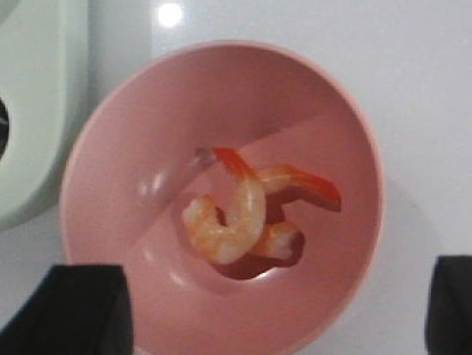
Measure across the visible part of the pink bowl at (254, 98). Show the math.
Physical size ≈ 13.0 cm
Edges: (132, 78), (323, 330)
Size in the image = √((323 − 132)² + (330 − 78)²) = 316 px
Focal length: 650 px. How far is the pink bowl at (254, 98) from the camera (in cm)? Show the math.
Distance from the camera = focal length × physical size ÷ size in the image = 650 × 13.0 ÷ 316 = 26.7 cm
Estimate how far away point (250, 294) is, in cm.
29.2
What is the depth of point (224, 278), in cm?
29.7
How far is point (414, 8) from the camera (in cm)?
32.9
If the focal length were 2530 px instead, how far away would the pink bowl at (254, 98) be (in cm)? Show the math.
Distance from the camera = focal length × physical size ÷ size in the image = 2530 × 13.0 ÷ 316 = 104.1 cm
